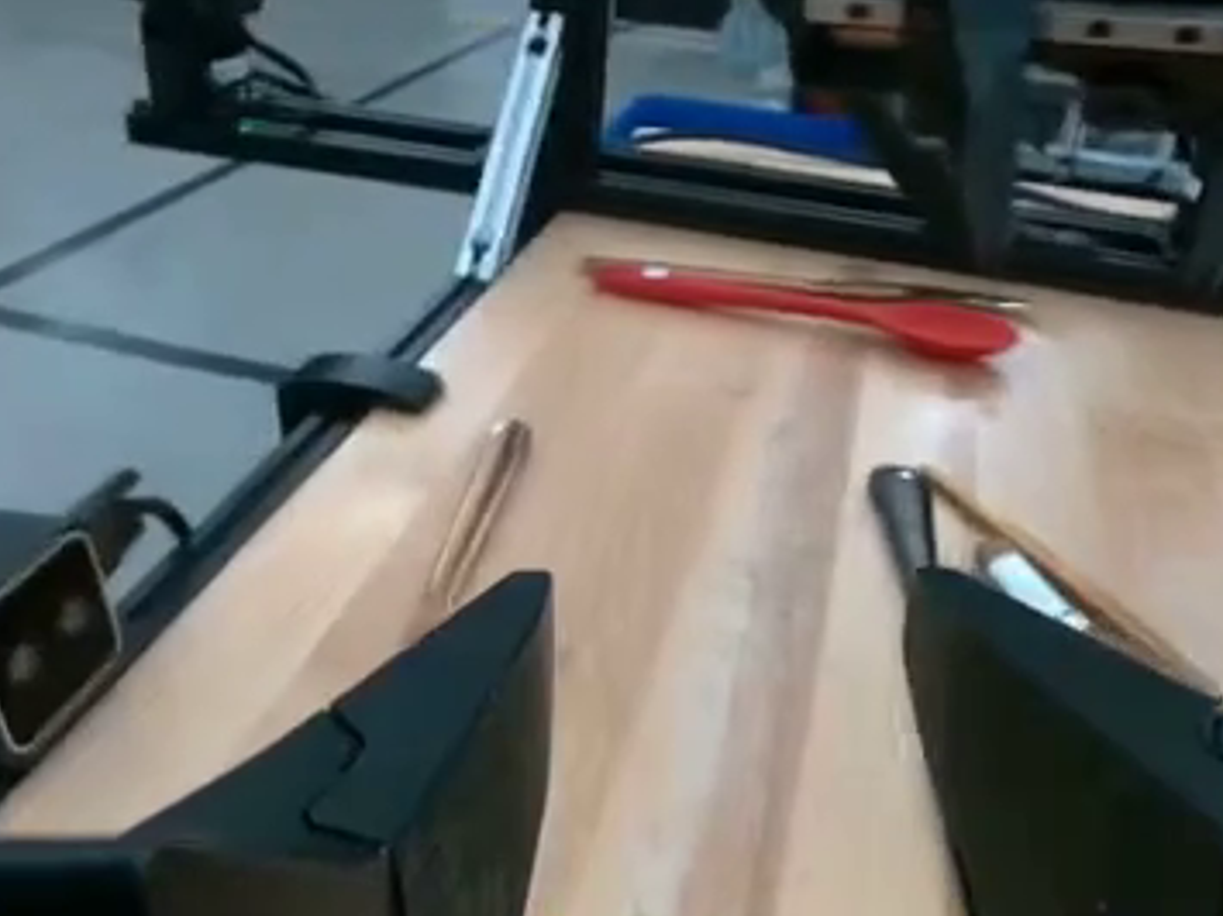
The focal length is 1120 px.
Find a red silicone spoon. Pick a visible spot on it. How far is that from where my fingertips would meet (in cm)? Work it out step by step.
Where the fingertips would meet: pixel (727, 613), depth ≈ 10.9 cm
Red silicone spoon: pixel (804, 301), depth ≈ 53.1 cm
Forward = object depth - fingertip depth = 53.1 - 10.9 = 42.2 cm
Right of the fingertips ≈ 7.7 cm
Down from the fingertips ≈ -7.7 cm
Straight-line distance = √(forward² + right² + down²) = √(42.2² + 7.7² + (-7.7)²) = 43.6 cm
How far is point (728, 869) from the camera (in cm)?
26.6
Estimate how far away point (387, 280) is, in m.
2.514
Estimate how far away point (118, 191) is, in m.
2.894
